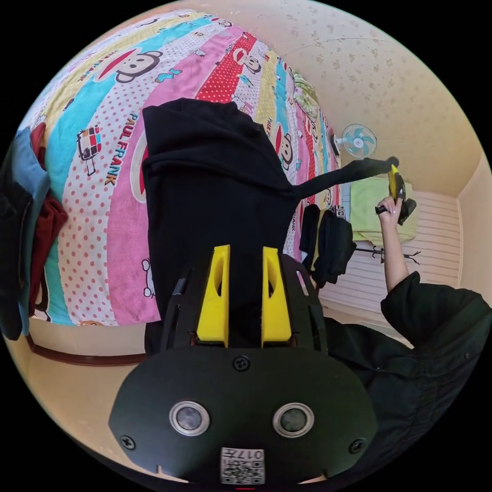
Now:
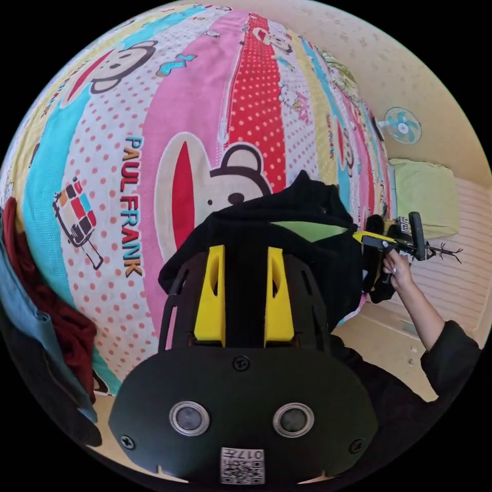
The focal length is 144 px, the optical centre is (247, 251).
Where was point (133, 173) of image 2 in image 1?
[129, 131]
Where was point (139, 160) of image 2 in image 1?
[133, 126]
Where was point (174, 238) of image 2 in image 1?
[140, 169]
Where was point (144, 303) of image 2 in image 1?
[108, 203]
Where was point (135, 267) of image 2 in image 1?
[112, 180]
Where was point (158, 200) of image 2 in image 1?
[137, 148]
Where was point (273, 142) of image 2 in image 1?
hidden
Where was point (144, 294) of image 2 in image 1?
[110, 197]
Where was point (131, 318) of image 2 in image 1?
[96, 213]
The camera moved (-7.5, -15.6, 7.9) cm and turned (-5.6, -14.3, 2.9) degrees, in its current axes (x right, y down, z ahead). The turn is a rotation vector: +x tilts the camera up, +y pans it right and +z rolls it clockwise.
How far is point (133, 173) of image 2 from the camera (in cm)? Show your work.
Same point in image 1: (129, 131)
Lens distortion: too large to triangulate
Depth by eye ≈ 11.8 cm
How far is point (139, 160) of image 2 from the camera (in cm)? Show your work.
Same point in image 1: (133, 126)
Lens distortion: too large to triangulate
Depth by eye ≈ 11.8 cm
